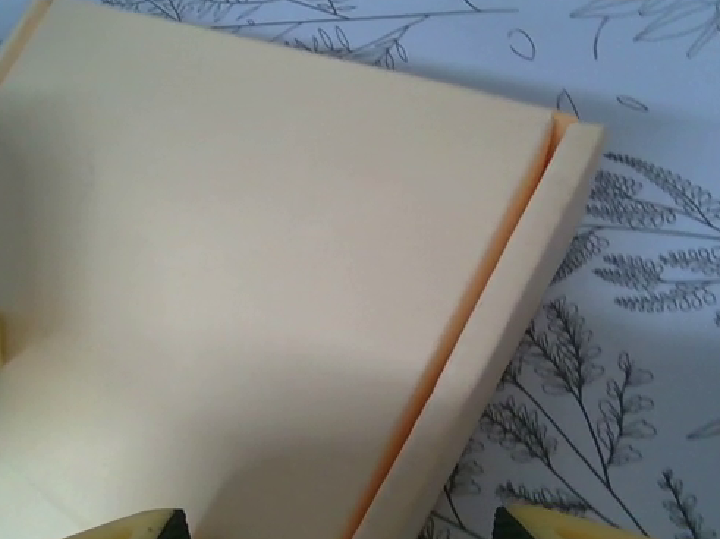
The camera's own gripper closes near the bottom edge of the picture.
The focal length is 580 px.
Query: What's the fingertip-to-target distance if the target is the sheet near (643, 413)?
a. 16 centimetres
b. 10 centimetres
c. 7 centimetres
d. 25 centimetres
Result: c. 7 centimetres
